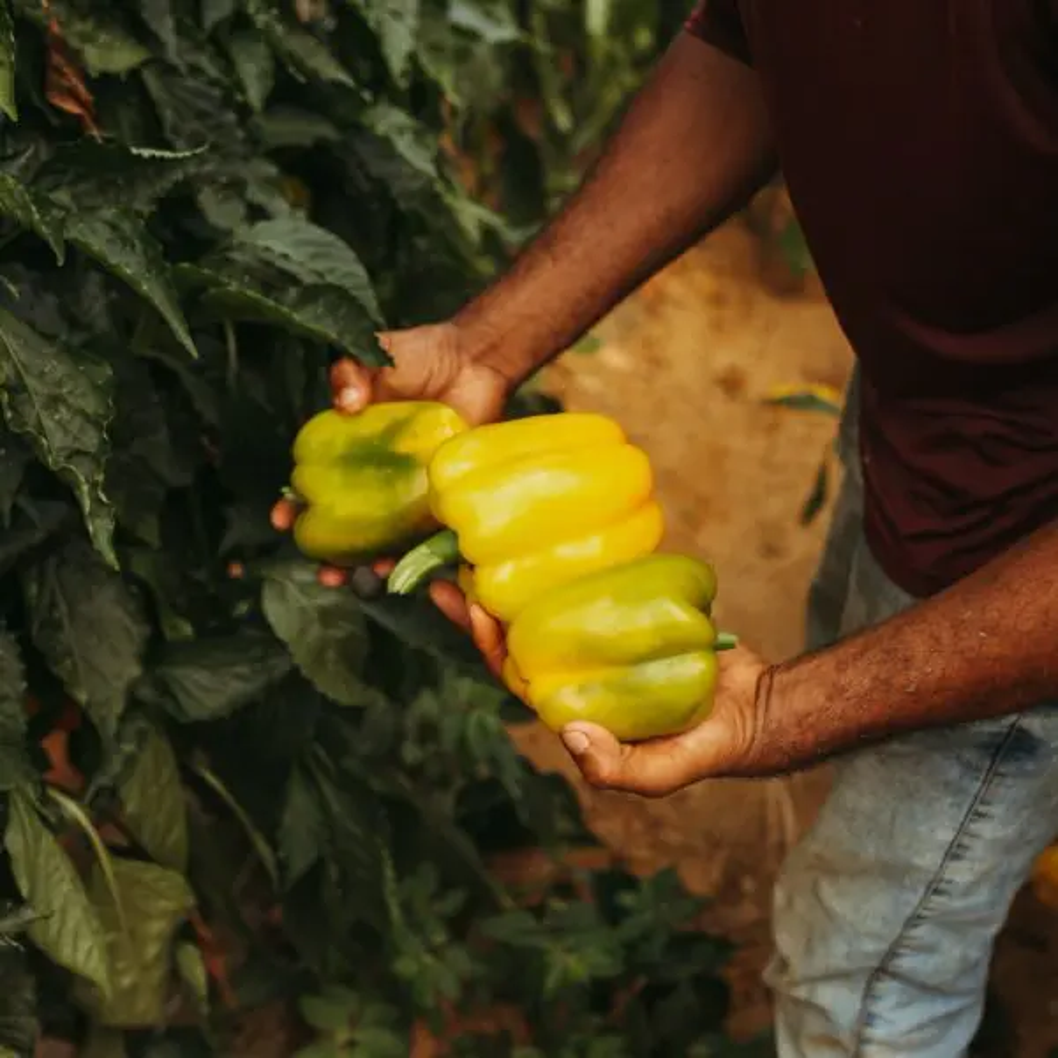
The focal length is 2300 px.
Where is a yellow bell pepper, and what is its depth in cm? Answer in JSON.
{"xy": [535, 508], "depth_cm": 107.9}
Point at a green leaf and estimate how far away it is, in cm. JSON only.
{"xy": [290, 309], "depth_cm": 107.7}
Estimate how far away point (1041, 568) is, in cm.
95.2
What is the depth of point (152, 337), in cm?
109.9
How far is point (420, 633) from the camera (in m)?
1.170
